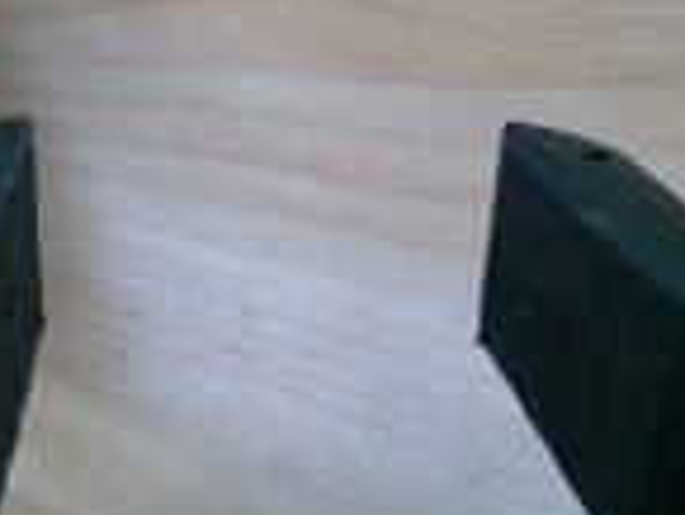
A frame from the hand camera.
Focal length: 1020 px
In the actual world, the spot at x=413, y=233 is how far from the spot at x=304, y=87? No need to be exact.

about 0.04 meters

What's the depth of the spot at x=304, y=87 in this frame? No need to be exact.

about 0.20 meters

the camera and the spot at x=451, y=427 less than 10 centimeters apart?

no

